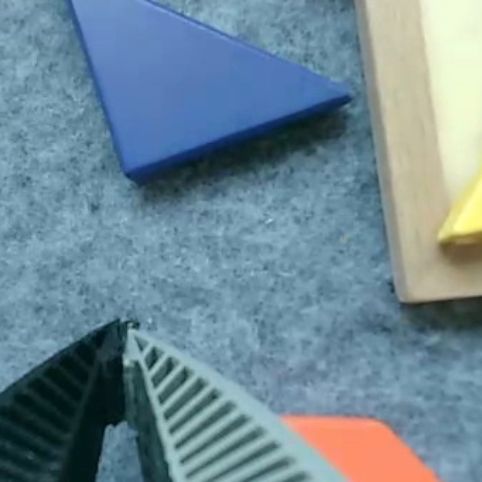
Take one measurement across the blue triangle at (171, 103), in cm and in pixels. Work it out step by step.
Real size ≈ 3.3 cm
Edges: (137, 181), (206, 25)
Size in the image = sqrt((206 - 137)^2 + (181 - 25)^2) = 171 px
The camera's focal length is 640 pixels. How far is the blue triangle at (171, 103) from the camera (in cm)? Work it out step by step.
Depth = focal length * real size / size in the image = 640 * 3.3 / 171 = 12.4 cm
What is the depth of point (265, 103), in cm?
12.2
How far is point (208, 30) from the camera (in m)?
0.124
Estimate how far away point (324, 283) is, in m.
0.128
